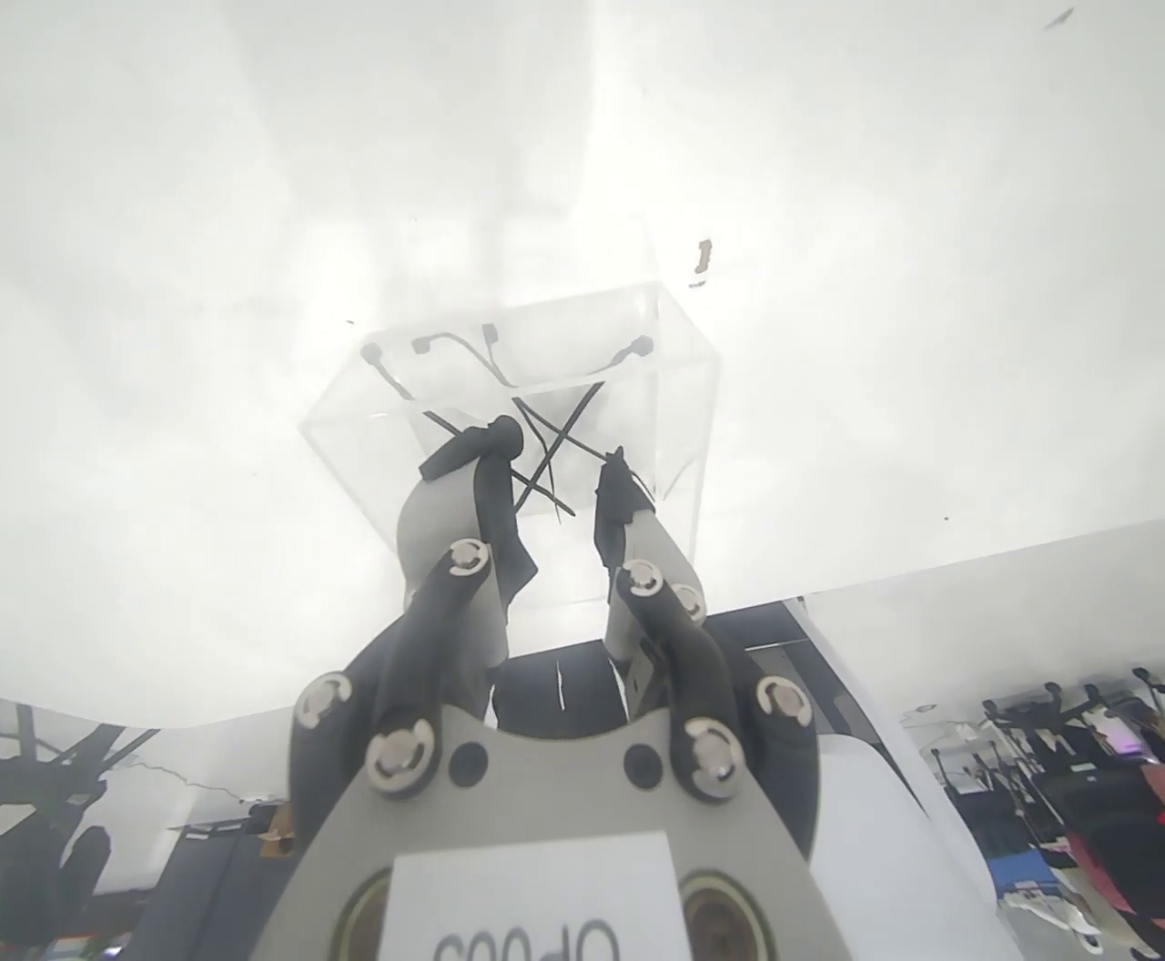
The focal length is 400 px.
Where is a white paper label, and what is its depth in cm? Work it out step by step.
Pixel: (531, 895)
Edge pixels: (387, 896), (676, 896)
Span in the image = 676 - 387 = 289 px
True span: about 3.3 cm
Depth = focal length * true span / span in the image = 400 * 3.3 / 289 = 4.6 cm
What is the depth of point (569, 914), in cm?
4.6
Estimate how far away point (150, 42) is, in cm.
8.0
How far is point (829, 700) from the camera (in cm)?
54.8
